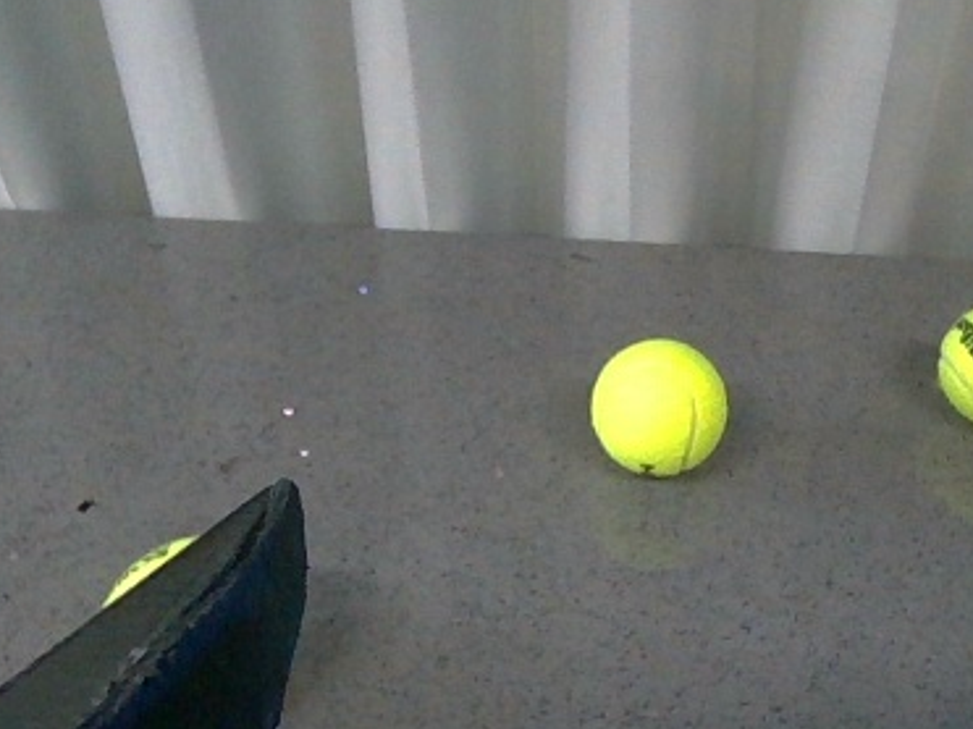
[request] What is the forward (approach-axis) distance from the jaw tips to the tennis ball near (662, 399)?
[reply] 331 mm
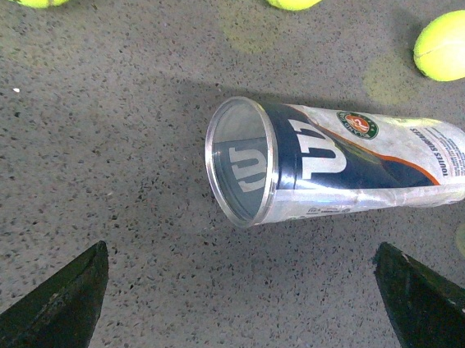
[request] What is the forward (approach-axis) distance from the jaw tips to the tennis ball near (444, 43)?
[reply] 273 mm
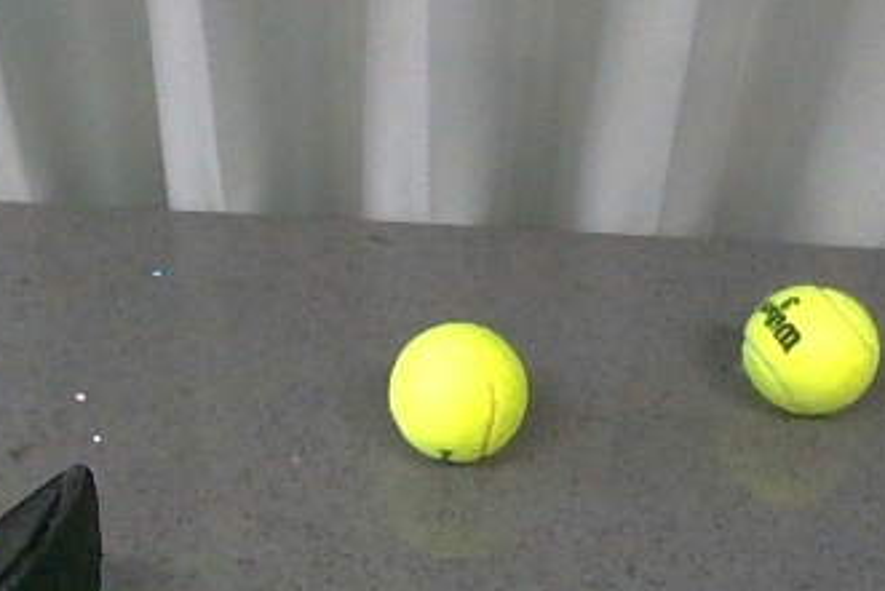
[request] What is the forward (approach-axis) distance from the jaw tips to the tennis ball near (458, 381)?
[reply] 332 mm
